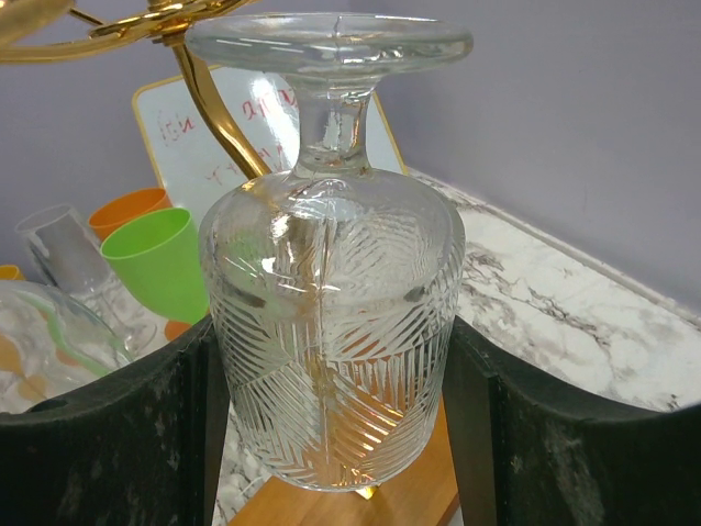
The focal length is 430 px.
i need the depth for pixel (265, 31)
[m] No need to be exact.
Close to 0.08m.

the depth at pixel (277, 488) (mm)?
That's 316mm.

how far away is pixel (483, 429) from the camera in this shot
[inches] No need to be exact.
3in.

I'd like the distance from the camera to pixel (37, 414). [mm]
Its depth is about 64mm.

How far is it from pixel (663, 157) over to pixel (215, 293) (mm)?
It's about 411mm.

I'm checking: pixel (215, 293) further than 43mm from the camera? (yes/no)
yes

